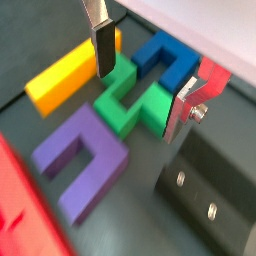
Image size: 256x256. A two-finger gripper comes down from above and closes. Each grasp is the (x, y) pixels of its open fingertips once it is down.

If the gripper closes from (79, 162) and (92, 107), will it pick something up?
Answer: No

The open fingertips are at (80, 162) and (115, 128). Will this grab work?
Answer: No

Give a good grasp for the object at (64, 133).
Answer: [[83, 160], [115, 190]]

